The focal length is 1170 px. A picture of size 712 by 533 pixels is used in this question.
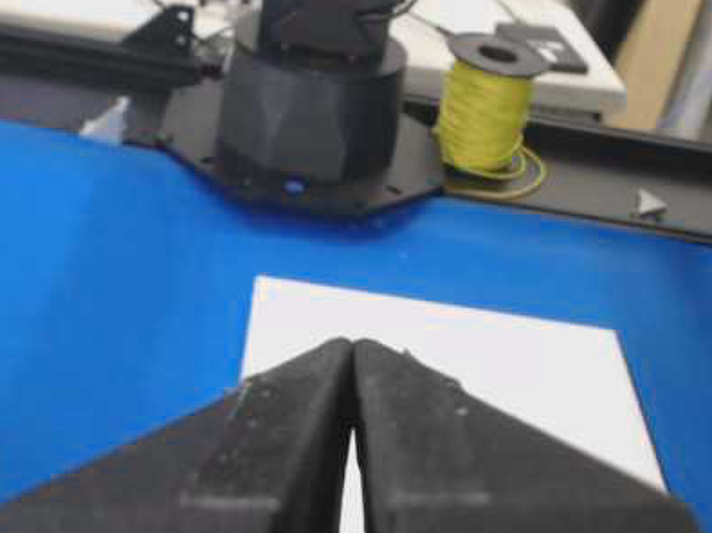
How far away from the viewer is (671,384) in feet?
2.004

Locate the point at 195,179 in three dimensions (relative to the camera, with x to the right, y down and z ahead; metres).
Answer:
(-0.099, -0.054, 0.730)

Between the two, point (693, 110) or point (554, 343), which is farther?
point (693, 110)

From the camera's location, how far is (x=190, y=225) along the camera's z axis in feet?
2.238

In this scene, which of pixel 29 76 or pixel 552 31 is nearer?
pixel 29 76

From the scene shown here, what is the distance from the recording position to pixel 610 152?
2.803ft

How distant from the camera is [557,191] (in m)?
0.806

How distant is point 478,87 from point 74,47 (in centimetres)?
31.5

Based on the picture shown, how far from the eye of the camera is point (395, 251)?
69.2cm

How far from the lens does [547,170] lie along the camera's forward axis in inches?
32.89

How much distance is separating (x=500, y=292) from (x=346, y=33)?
168 mm

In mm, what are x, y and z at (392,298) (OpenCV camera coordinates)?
(20, 17, 643)

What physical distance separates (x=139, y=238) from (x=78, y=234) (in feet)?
0.112

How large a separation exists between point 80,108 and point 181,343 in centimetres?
31.4

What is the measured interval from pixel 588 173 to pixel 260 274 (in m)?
0.300

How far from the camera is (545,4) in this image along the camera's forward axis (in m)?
1.229

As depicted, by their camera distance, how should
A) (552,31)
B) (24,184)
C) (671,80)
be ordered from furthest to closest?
(671,80), (552,31), (24,184)

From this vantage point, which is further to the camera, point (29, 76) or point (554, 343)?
point (29, 76)

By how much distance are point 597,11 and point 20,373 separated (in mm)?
2053

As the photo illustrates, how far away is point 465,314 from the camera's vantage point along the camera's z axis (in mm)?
638

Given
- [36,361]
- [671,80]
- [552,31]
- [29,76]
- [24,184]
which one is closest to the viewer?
[36,361]

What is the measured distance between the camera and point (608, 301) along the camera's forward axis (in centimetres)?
67.5

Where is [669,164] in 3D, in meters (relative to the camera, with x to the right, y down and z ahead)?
(0.227, -0.074, 0.851)
